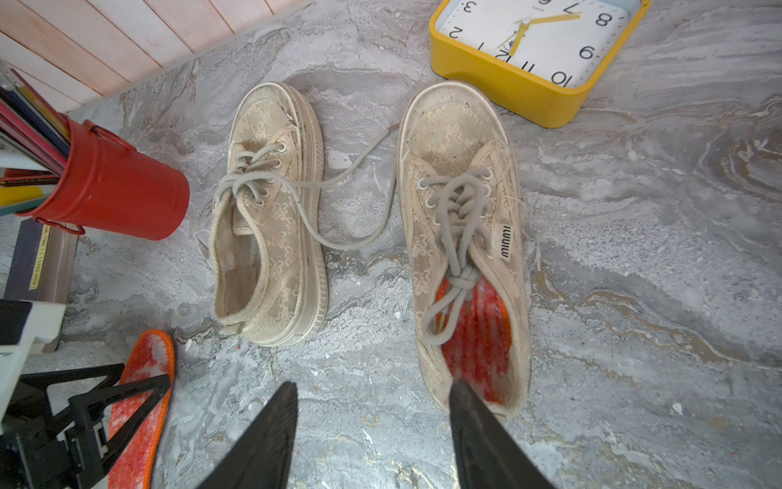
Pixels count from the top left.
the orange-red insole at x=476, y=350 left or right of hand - Right.
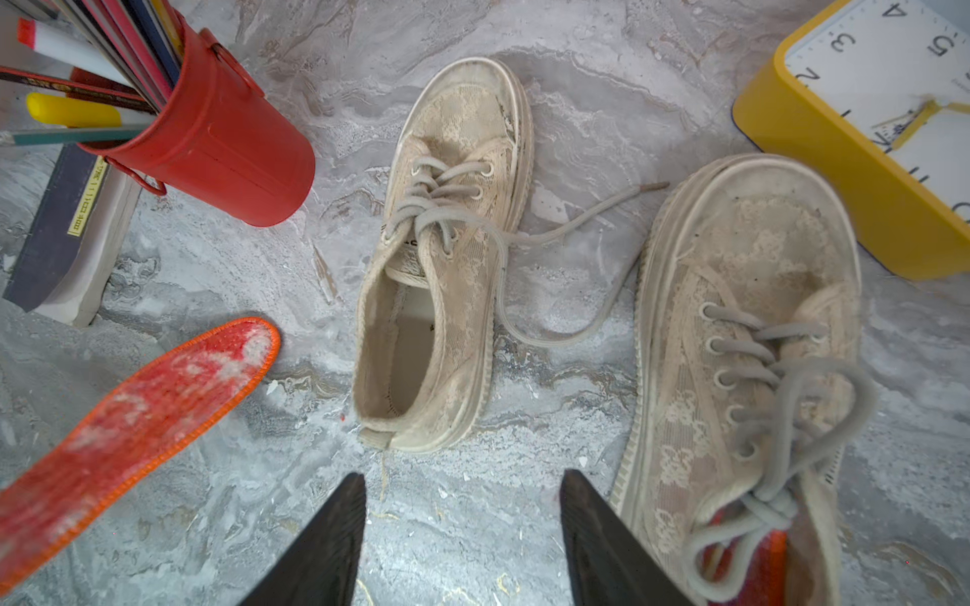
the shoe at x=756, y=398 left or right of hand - Right.
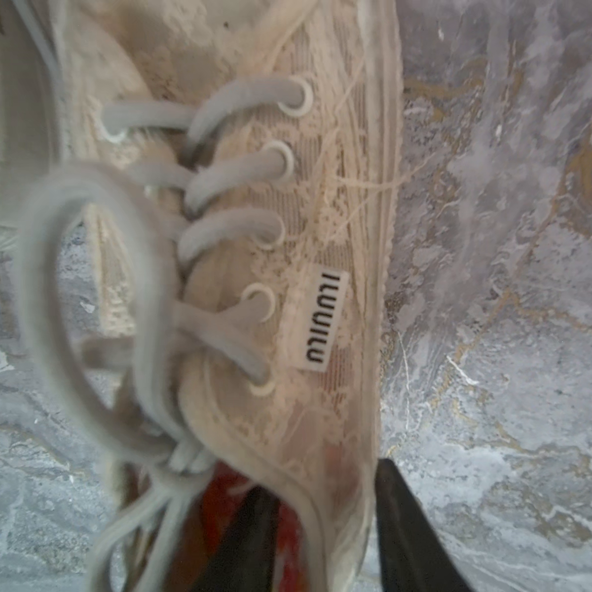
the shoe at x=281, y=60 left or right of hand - Left.
